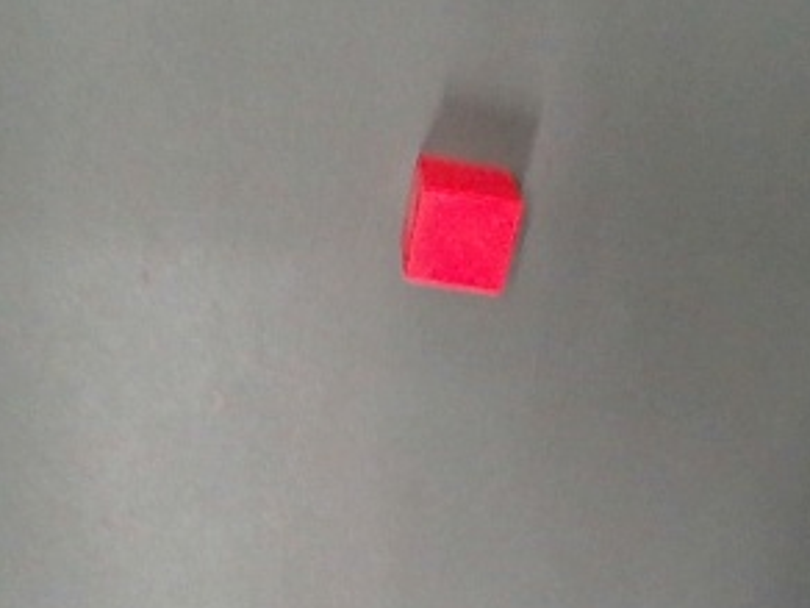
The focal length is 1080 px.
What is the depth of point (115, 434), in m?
0.44
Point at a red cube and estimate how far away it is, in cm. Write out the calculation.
Pixel: (461, 220)
Edges: (450, 286), (474, 164)
Size in pixels = √((474 - 450)² + (286 - 164)²) = 124 px
Actual size ≈ 4.4 cm
Depth = focal length · actual size / size in pixels = 1080 · 4.4 / 124 = 38.3 cm
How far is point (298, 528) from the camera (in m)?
0.48
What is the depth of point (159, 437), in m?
0.45
